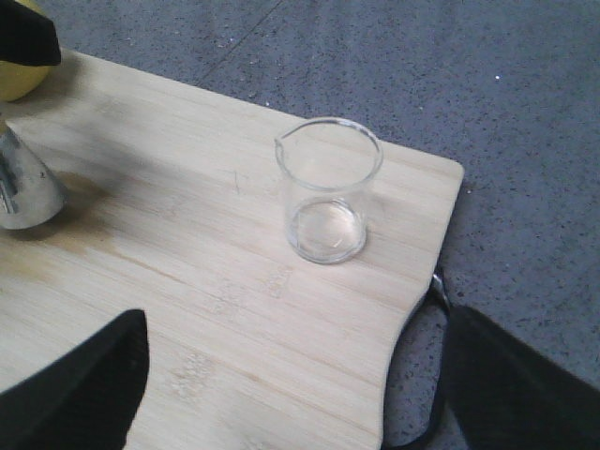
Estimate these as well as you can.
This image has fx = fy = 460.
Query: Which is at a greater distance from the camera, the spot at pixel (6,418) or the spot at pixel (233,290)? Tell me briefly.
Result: That's the spot at pixel (233,290).
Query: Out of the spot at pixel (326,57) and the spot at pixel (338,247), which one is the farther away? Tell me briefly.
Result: Looks like the spot at pixel (326,57).
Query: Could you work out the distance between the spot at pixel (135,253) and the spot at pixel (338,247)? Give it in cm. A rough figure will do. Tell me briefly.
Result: It's about 11 centimetres.
